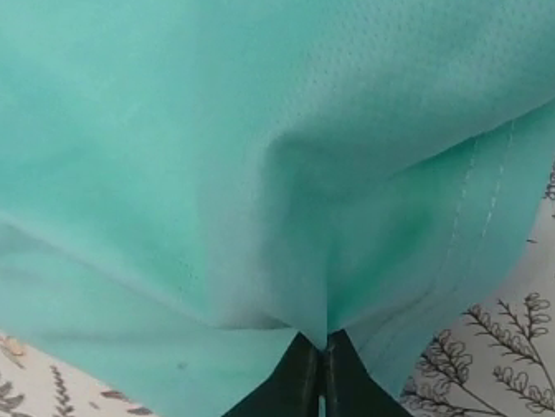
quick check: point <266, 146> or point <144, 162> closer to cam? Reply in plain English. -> I'd say point <266, 146>.
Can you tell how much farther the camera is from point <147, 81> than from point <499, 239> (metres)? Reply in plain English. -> 0.026 m behind.
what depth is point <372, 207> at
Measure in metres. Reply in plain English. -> Somewhere near 0.142 m.
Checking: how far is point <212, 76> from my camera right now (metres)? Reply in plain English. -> Estimated at 0.148 m.
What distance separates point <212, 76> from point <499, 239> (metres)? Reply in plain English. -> About 0.073 m apart.
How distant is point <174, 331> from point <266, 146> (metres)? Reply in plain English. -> It's about 0.076 m.
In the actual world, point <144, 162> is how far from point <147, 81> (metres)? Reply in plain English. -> It comes to 0.021 m.
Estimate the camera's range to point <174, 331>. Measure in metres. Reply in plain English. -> 0.185 m from the camera.
